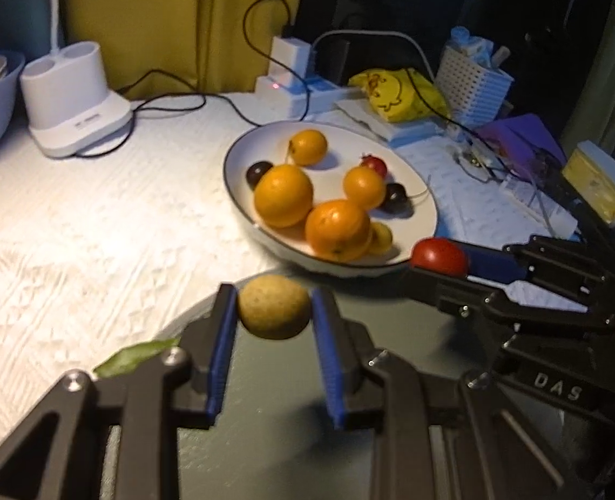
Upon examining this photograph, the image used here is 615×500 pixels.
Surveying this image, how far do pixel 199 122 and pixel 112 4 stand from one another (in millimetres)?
165

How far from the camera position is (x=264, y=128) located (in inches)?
10.92

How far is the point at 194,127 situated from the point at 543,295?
0.397 meters

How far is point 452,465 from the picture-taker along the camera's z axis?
0.060m

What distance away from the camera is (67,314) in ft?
0.501

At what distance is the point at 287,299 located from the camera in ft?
0.368

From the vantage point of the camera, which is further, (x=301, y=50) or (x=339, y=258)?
(x=301, y=50)

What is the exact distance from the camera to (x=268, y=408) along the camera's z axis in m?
0.157

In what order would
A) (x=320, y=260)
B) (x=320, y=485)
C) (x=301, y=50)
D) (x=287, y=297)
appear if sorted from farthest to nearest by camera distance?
(x=301, y=50)
(x=320, y=260)
(x=320, y=485)
(x=287, y=297)

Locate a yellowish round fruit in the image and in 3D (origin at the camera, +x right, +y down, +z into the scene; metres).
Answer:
(274, 306), at (-0.011, 0.019, 0.110)

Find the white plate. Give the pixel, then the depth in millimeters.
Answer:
[407, 231], 262 millimeters

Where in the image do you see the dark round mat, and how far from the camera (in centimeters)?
(275,486), 13.1 centimeters

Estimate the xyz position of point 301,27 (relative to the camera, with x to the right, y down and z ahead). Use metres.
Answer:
(-0.001, -0.311, 0.391)

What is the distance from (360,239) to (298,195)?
0.049m

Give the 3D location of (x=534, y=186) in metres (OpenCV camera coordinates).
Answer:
(0.304, -0.072, 0.356)

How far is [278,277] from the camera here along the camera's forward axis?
0.118 metres

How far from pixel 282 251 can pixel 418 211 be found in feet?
0.441

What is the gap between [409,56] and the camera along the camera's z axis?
0.437 metres

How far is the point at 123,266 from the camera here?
0.186m

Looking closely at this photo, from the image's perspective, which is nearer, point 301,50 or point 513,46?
point 301,50
